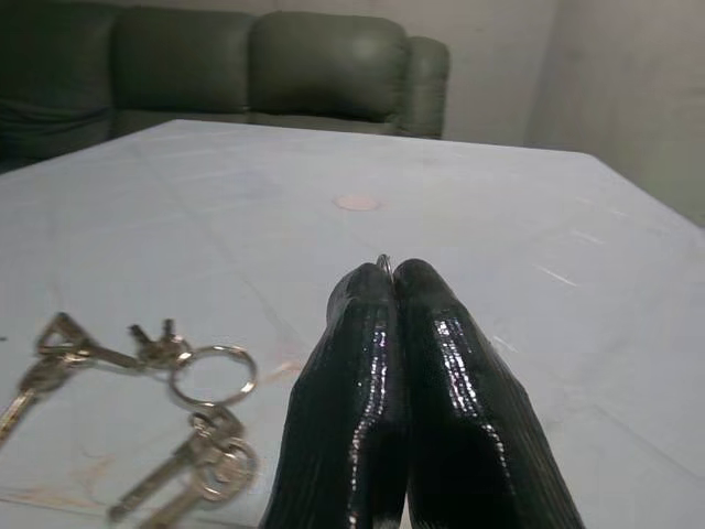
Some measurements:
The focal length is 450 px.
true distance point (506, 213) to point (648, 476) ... 32.0 centimetres
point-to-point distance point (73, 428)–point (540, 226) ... 40.6 centimetres
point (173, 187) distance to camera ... 46.6 centimetres
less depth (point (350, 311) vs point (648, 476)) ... point (350, 311)
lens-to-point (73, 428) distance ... 18.3 centimetres
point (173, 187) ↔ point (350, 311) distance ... 44.4 centimetres
